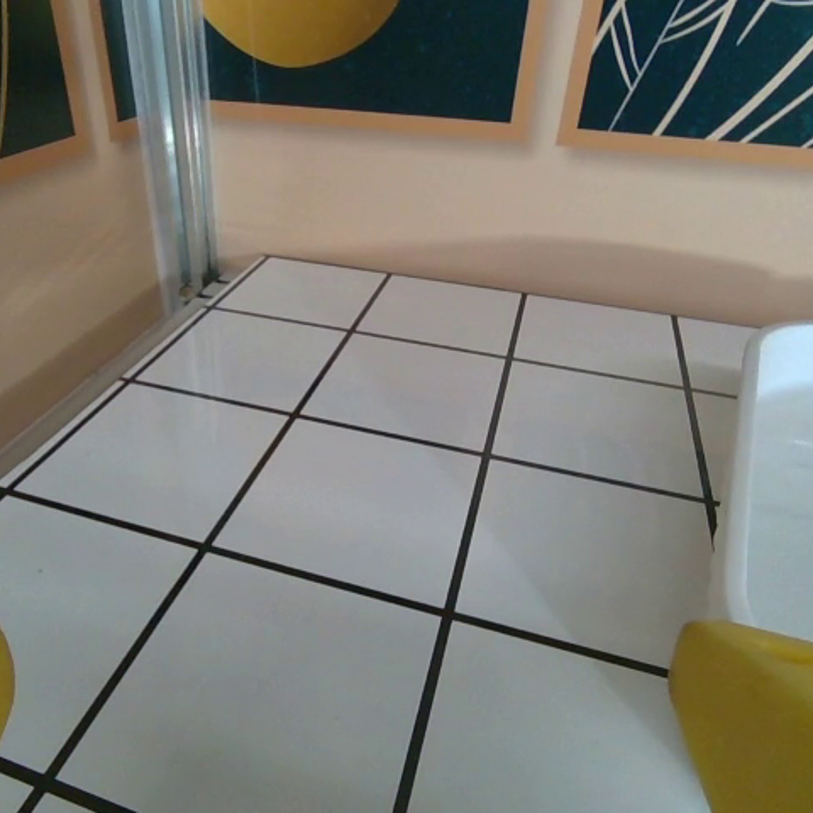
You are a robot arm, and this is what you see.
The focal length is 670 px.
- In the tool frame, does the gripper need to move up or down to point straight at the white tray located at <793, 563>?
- down
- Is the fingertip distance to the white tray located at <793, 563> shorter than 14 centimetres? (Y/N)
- N
